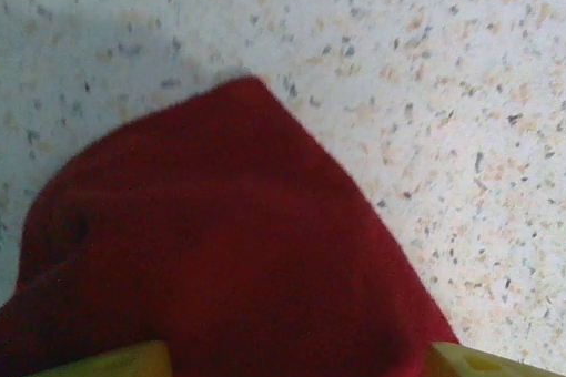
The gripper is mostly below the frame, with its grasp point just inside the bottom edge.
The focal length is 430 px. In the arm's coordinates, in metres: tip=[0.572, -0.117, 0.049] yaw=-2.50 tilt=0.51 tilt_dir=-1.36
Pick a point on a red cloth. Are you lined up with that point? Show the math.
Red cloth: pixel (203, 230)
Going straight down, the gripper lands at: (283, 347)
Gap right in the picture ≈ -0.018 m
Gap up in the picture ≈ 0.029 m
Picture right, in the arm's axes = (cos(yaw), sin(yaw)) = (cos(-2.50), sin(-2.50)) = (-0.801, -0.598)
Picture up, in the arm's axes = (-sin(yaw), cos(yaw)) = (0.598, -0.801)
Move = gap right · picture right + gap up · picture up = -0.018 · (-0.801, -0.598) + 0.029 · (0.598, -0.801) = (0.032, -0.012) m
Target = tip + move = (0.572, -0.117) + (0.032, -0.012) = (0.604, -0.129) m
Distance to move = √(0.032² + (-0.012)²) = 0.034 m
Lined up (within 0.02 m)? 0.034 ≥ 0.02, so no
